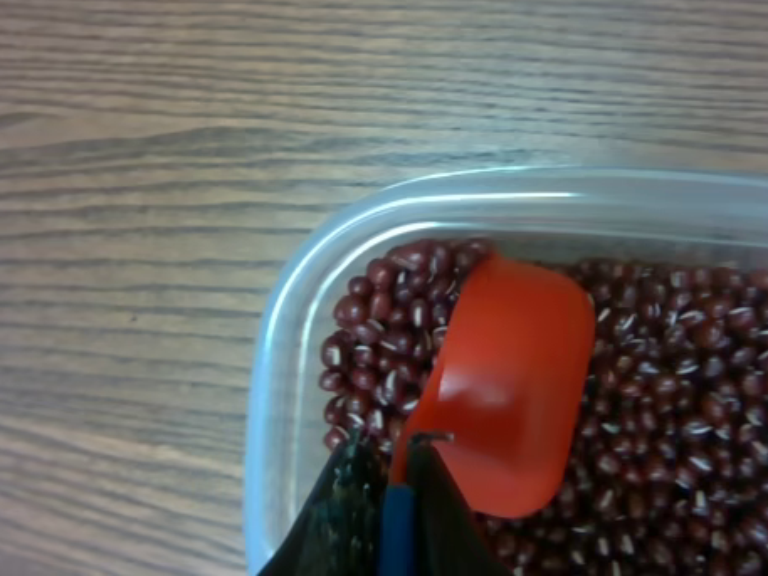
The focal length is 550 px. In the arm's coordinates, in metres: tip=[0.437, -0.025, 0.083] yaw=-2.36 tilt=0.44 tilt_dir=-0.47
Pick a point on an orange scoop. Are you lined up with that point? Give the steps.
Orange scoop: pixel (501, 393)
Where the gripper would land: (441, 374)
Offset right in the picture ≈ 0.018 m
Offset up in the picture ≈ 0.008 m (measured parallel to the ground, though from here the point appears below the landing spot)
Picture right, in the arm's axes = (cos(yaw), sin(yaw)) = (cos(-2.36), sin(-2.36)) = (-0.710, -0.704)
Picture up, in the arm's axes = (-sin(yaw), cos(yaw)) = (0.704, -0.710)
Move = offset right * picture right + offset up * picture up = 0.018 * (-0.710, -0.704) + 0.008 * (0.704, -0.710) = (-0.007, -0.018) m
New position = tip + move = (0.437, -0.025) + (-0.007, -0.018) = (0.430, -0.043) m
Distance to move = sqrt((-0.007)^2 + (-0.018)^2) = 0.019 m
Lined up (within 0.02 m)? 0.019 < 0.02, so yes
